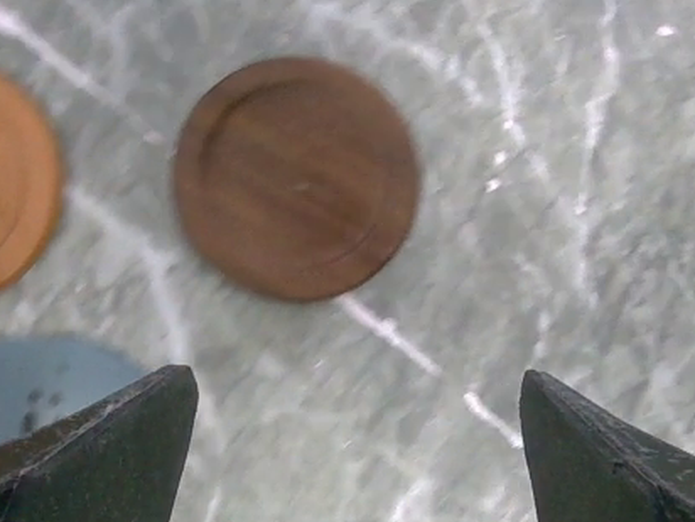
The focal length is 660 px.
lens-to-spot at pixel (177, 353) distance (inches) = 9.7
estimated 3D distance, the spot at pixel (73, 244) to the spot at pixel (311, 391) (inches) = 4.1
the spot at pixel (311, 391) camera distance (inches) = 9.7
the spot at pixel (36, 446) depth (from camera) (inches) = 3.5
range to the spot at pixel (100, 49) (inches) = 10.0
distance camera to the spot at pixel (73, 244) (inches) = 9.8
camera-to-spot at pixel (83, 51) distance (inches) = 10.0
